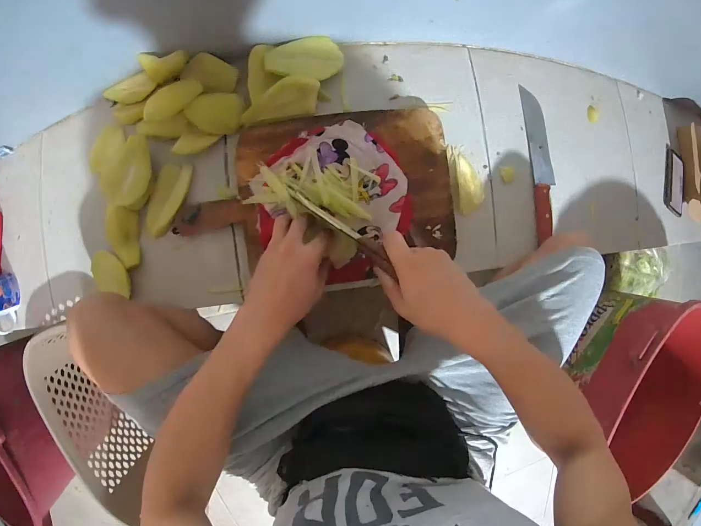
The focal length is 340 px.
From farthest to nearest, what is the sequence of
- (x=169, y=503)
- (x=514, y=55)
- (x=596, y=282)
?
1. (x=514, y=55)
2. (x=596, y=282)
3. (x=169, y=503)

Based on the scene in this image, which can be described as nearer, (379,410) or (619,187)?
(379,410)

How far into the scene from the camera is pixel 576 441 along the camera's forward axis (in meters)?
0.256

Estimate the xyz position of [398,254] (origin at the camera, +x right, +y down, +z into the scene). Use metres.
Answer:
(0.050, -0.009, 0.344)

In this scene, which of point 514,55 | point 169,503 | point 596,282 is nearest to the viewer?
point 169,503

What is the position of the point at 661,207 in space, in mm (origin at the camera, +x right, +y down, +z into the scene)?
(751, -152, 551)

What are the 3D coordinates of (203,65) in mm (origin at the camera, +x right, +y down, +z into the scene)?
(-225, -304, 417)

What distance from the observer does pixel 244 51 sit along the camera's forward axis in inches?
15.93

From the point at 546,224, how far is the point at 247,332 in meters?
0.484

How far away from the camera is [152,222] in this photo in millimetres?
446

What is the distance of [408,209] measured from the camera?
0.456 metres

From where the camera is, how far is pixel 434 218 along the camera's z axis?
46.1 centimetres

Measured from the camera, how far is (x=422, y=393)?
0.419 meters

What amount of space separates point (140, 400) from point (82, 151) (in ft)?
1.346

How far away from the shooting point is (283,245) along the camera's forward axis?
352mm

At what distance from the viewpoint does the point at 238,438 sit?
0.370 metres

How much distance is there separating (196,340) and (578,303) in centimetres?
50.3

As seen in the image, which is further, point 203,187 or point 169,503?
point 203,187

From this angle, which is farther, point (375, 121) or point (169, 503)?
point (375, 121)

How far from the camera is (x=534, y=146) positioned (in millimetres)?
492

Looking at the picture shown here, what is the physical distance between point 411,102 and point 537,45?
12.17 inches

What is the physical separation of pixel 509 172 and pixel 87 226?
0.689m

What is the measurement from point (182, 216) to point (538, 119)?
1.962 ft
